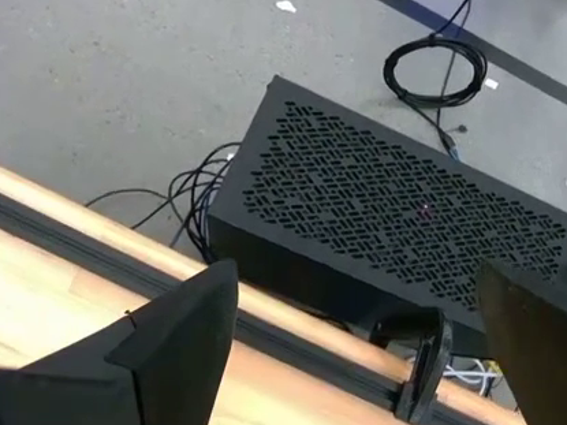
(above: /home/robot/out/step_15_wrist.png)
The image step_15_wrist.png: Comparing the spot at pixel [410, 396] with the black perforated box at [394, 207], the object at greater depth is the black perforated box at [394, 207].
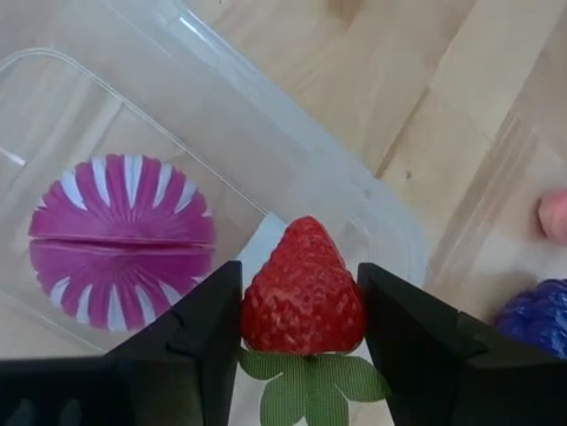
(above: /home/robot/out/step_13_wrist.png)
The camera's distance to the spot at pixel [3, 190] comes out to 0.13 meters.
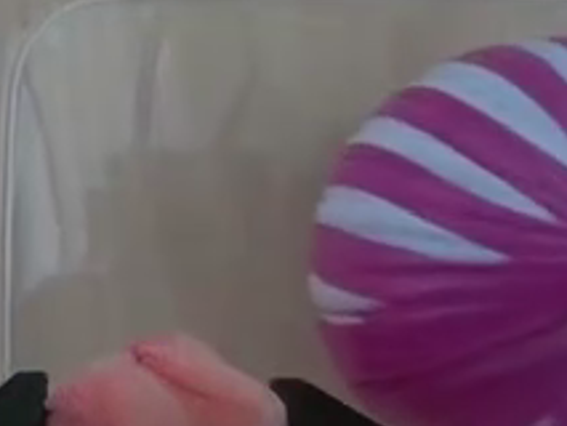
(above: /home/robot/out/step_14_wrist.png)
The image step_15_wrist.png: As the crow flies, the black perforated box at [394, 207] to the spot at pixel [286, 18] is 0.96 meters.
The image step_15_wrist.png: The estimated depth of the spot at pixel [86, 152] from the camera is 1.21 meters.
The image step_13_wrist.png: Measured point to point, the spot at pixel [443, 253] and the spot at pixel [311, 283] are 0.13 meters apart.
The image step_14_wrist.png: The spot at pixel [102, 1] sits 0.14 meters from the camera.
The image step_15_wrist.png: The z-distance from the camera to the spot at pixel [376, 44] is 1.42 meters.
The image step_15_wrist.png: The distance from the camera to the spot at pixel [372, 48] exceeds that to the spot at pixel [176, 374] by 1.34 meters.
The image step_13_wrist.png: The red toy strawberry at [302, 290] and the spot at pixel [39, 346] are 0.11 meters apart.
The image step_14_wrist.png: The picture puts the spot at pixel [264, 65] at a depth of 0.14 meters.
